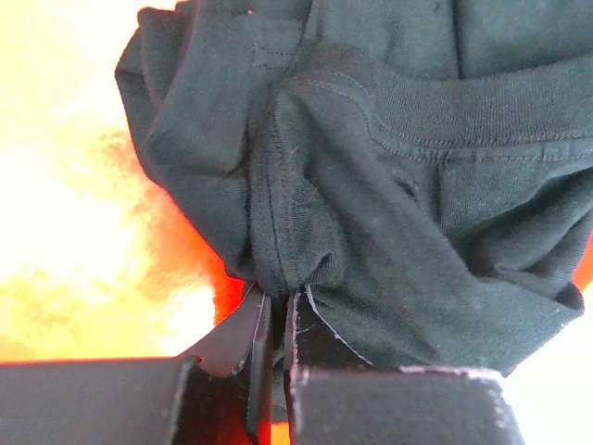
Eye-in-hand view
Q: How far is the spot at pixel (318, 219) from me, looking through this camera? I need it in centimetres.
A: 13 centimeters
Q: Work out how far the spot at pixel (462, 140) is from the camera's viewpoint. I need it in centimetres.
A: 14 centimeters
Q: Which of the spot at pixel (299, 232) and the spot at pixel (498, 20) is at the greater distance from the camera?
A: the spot at pixel (498, 20)
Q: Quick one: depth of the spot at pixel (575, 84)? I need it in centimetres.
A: 14 centimeters
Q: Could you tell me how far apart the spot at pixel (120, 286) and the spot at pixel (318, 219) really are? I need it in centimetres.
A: 10 centimeters
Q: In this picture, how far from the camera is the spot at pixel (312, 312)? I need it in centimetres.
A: 10 centimeters
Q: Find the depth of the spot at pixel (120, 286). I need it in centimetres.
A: 16 centimeters
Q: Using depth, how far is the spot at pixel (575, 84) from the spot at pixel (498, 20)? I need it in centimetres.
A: 5 centimeters
